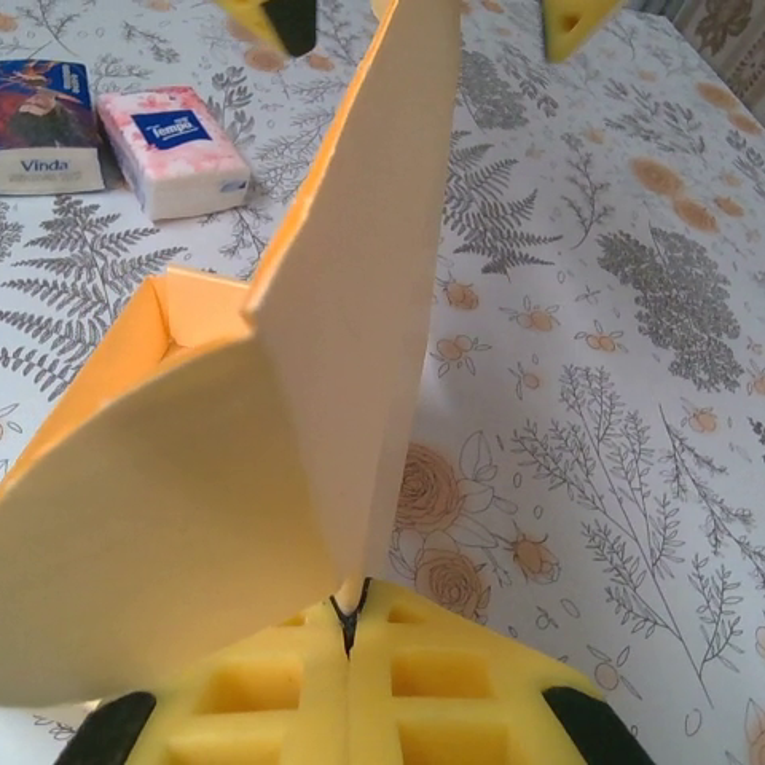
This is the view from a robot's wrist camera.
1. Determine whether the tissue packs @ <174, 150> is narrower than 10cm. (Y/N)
Y
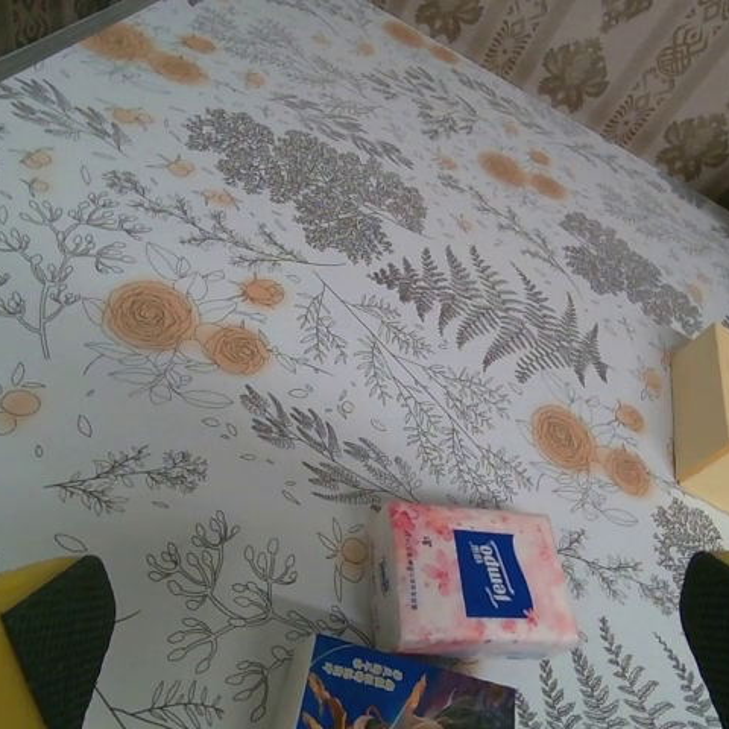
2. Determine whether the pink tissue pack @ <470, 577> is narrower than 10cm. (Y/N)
Y
